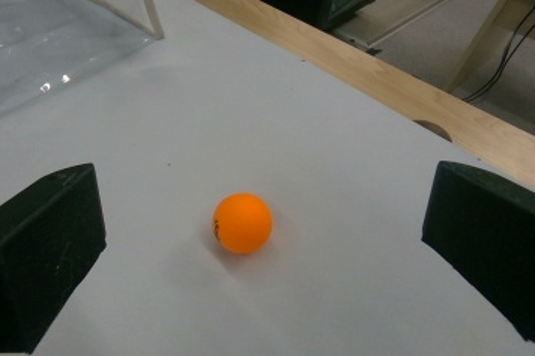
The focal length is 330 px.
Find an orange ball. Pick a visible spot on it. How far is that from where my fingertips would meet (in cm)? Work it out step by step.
Where the fingertips would meet: pixel (265, 199), depth ≈ 11.2 cm
Orange ball: pixel (244, 221), depth ≈ 20.4 cm
Ahead = object depth − fingertip depth = 20.4 − 11.2 = 9.2 cm
Right of the fingertips ≈ -0.6 cm
Down from the fingertips ≈ 1.9 cm
Distance = √(ahead² + right² + down²) = √(9.2² + (-0.6)² + 1.9²) = 9.4 cm
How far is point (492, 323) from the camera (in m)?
0.200
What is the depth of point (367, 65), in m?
0.400
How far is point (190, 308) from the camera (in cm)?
20.3
